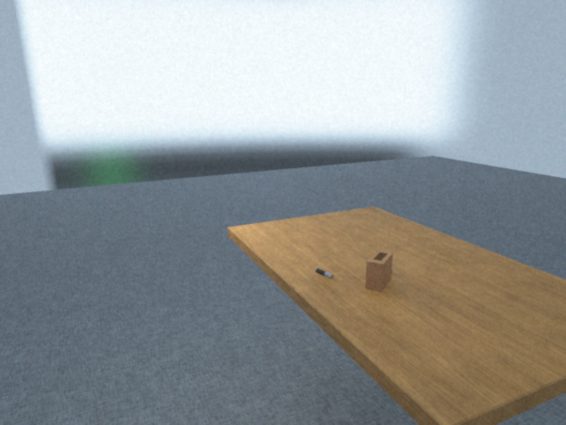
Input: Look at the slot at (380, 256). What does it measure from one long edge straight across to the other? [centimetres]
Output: 1.6
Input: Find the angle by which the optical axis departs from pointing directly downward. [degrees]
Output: 74
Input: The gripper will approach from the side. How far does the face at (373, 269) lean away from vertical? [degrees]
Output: 0
